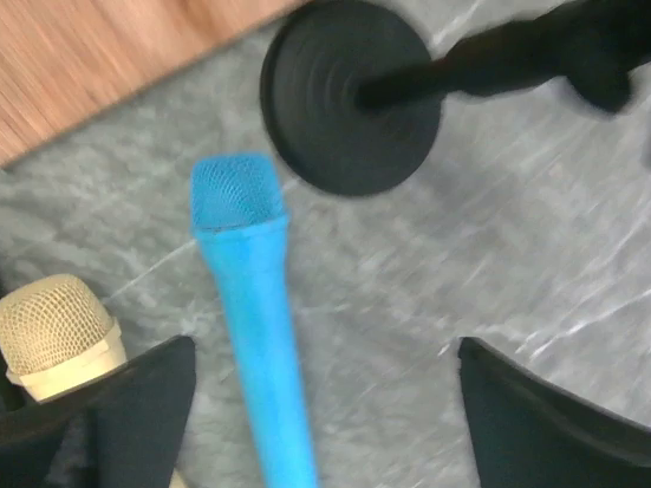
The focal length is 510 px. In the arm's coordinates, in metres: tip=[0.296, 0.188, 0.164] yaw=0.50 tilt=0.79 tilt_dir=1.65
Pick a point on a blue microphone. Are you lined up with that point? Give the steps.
Blue microphone: pixel (239, 209)
Spot straight below the gripper: (245, 286)
Offset right in the image ≈ -0.003 m
Offset up in the image ≈ 0.037 m
Image right, in the arm's axes = (cos(yaw), sin(yaw)) = (cos(0.50), sin(0.50)) = (0.878, 0.479)
Image up, in the arm's axes = (-sin(yaw), cos(yaw)) = (-0.479, 0.878)
Move = offset right × image right + offset up × image up = -0.003 × (0.878, 0.479) + 0.037 × (-0.479, 0.878) = (-0.020, 0.031) m
Target = tip + move = (0.296, 0.188) + (-0.020, 0.031) = (0.276, 0.219) m
Length of the move = √((-0.020)² + 0.031²) = 0.037 m
Lined up (within 0.02 m)? 0.037 ≥ 0.02, so no
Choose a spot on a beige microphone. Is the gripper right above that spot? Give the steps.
Beige microphone: pixel (57, 333)
Spot straight below the gripper: (245, 286)
Offset right in the image ≈ -0.082 m
Offset up in the image ≈ -0.014 m
Image right, in the arm's axes = (cos(yaw), sin(yaw)) = (cos(0.50), sin(0.50)) = (0.878, 0.479)
Image up, in the arm's axes = (-sin(yaw), cos(yaw)) = (-0.479, 0.878)
Move = offset right × image right + offset up × image up = -0.082 × (0.878, 0.479) + (-0.014) × (-0.479, 0.878) = (-0.065, -0.052) m
Target = tip + move = (0.296, 0.188) + (-0.065, -0.052) = (0.231, 0.136) m
Length of the move = √((-0.065)² + (-0.052)²) = 0.083 m
Lined up (within 0.02 m)? 0.083 ≥ 0.02, so no
